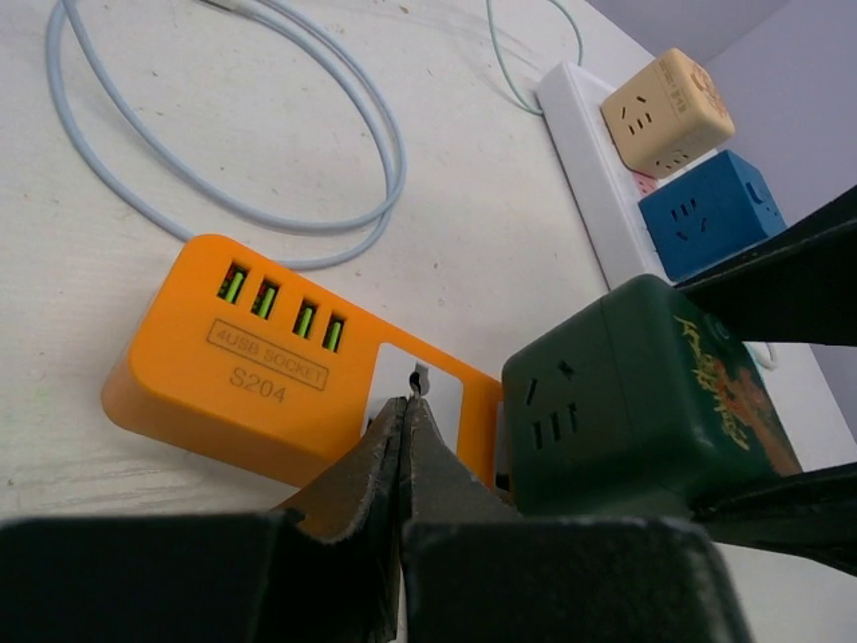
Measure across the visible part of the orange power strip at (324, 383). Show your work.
Physical size ~ 5.4 cm
Opposite edges: (276, 478), (362, 311)
Size in the image = sqrt((362 - 276)**2 + (478 - 311)**2) = 188 px
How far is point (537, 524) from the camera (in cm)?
3.4
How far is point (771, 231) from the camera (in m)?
0.293
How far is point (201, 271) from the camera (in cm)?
13.4
